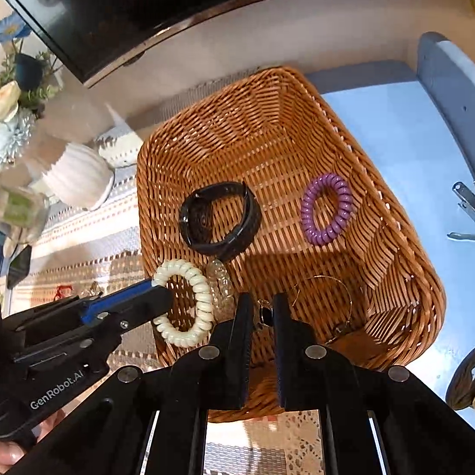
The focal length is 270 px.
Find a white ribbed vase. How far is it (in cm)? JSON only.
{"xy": [80, 178], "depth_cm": 30.8}
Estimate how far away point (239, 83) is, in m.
0.248
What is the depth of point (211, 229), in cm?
24.4
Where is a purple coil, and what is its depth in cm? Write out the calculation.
Location: (316, 236)
Edges: (327, 173), (327, 244)
Apparent size = 244 - 173 = 71 px
Actual size ≈ 5.5 cm
Depth = focal length × actual size / apparent size = 270 × 5.5 / 71 = 20.9 cm
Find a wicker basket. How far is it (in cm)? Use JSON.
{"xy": [269, 132], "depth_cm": 28.0}
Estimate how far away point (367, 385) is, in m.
0.066
